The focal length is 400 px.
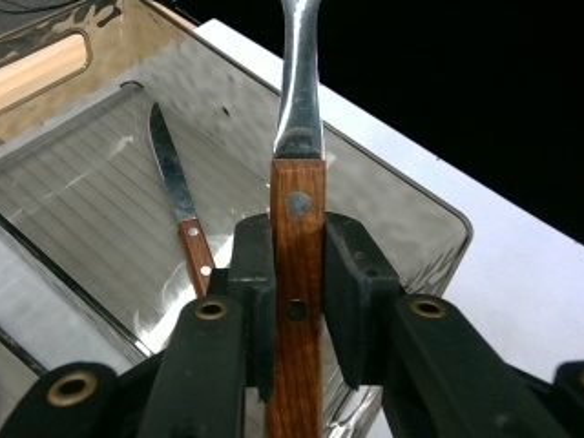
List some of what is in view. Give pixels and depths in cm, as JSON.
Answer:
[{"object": "knife", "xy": [177, 207], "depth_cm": 25.5}]

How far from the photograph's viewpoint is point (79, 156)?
26.1 cm

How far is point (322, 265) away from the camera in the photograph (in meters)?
0.094

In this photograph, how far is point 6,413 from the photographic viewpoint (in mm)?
178

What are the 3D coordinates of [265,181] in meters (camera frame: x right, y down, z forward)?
(-0.020, -0.027, 0.287)

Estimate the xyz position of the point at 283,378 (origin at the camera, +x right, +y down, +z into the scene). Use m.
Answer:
(-0.002, 0.038, 0.094)

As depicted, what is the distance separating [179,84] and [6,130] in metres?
0.117

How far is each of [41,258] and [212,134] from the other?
169 millimetres

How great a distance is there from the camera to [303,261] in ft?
0.305

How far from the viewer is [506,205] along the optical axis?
1.099ft

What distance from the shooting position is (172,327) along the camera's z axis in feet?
0.718

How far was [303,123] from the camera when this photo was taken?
0.294 feet

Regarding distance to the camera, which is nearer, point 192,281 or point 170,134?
point 192,281

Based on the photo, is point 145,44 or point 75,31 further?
point 145,44

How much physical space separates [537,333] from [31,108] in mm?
368

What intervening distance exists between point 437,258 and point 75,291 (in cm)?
18.2

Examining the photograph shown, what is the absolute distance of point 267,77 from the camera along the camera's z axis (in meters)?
0.356

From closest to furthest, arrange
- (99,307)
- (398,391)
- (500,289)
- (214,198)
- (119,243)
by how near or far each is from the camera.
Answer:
(398,391), (99,307), (119,243), (214,198), (500,289)
